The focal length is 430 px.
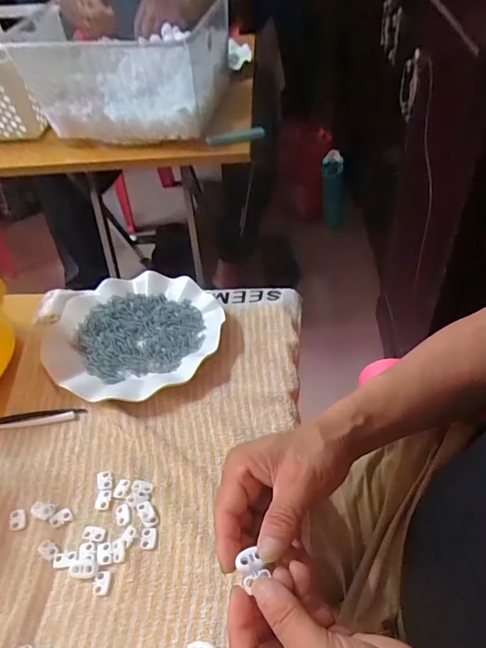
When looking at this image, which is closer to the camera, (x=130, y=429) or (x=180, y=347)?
(x=130, y=429)

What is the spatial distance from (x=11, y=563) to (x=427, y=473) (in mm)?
368

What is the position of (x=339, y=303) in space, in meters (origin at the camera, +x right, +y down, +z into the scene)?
(0.400, -0.034, 1.781)

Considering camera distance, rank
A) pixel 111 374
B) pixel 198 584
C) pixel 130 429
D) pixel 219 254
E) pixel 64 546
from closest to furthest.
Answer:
pixel 198 584, pixel 64 546, pixel 130 429, pixel 111 374, pixel 219 254

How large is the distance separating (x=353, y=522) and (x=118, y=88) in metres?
0.857

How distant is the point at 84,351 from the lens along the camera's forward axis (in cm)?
49.6

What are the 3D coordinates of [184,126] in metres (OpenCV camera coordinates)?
(-0.083, -0.286, 0.845)

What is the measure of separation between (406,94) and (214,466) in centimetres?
71.9

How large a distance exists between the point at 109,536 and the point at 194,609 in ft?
0.325

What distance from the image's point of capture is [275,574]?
244mm

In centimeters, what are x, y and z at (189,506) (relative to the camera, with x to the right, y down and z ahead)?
(-4.6, 16.3, 35.1)

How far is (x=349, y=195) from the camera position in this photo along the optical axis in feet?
4.937

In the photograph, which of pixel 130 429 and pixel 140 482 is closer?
pixel 140 482

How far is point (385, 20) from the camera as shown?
3.829 feet

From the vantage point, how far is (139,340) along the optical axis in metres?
0.504

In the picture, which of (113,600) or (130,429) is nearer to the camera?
(113,600)

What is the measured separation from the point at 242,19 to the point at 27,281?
0.975 metres

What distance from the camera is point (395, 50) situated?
1099 millimetres

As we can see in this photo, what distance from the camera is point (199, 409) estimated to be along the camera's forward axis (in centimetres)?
42.5

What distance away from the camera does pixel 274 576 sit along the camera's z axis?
0.243 meters

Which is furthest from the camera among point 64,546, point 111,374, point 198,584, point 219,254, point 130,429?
point 219,254

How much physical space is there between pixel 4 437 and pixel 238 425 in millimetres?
229

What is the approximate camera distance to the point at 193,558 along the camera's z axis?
12.41 inches
